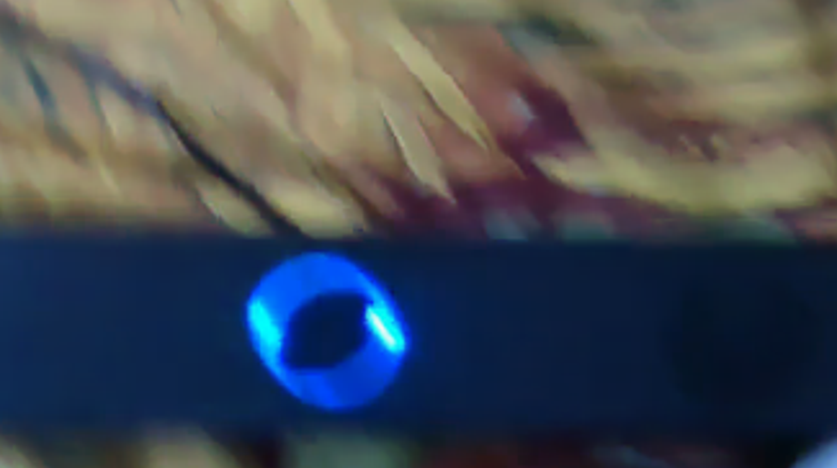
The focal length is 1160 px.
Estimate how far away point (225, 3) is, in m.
0.367
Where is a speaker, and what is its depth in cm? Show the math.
Location: (19, 330)
Endpoints: (293, 427), (296, 239)
Apparent size = √((296 - 293)² + (427 - 239)²) = 188 px
Actual size ≈ 5.1 cm
Depth = focal length · actual size / apparent size = 1160 · 5.1 / 188 = 31.5 cm
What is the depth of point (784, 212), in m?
0.382
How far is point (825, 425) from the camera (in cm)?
32.7
